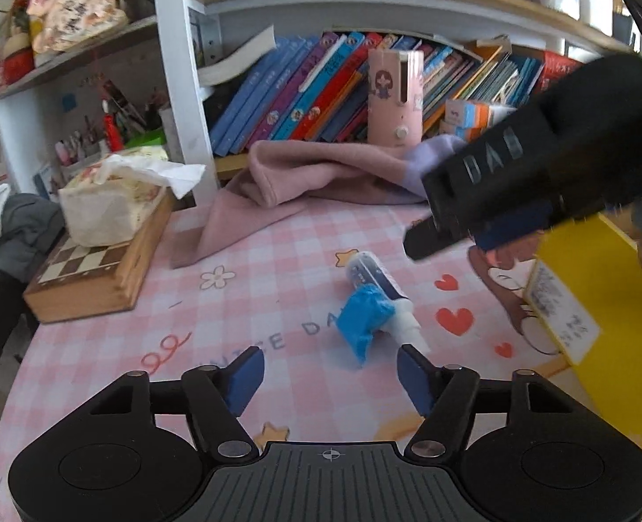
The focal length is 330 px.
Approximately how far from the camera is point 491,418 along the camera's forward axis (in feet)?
0.61

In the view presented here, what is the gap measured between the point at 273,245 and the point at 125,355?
0.20m

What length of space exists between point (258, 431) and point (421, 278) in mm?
206

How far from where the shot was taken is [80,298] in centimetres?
28.3

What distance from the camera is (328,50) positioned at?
44.6 cm

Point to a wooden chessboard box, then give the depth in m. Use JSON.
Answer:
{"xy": [97, 272], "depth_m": 0.279}

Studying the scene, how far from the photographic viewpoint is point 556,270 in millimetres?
225

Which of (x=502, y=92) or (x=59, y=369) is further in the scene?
(x=502, y=92)

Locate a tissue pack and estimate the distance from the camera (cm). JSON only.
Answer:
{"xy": [110, 205], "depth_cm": 28.6}

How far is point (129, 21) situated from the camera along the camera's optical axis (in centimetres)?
33.3

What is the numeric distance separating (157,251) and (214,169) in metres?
0.15

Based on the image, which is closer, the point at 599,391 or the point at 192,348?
the point at 599,391

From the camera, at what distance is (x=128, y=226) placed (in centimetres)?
30.6

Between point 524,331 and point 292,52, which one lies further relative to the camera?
point 292,52

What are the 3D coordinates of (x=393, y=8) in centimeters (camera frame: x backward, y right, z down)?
(-52.0, 14.2, -52.0)

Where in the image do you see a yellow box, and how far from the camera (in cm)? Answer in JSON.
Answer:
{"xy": [597, 321], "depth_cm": 17.9}

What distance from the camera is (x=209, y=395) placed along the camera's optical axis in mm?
80

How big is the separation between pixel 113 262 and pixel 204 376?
269mm

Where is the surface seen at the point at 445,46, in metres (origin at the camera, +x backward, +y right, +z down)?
(-0.456, 0.211, -0.374)

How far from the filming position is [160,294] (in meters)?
0.32
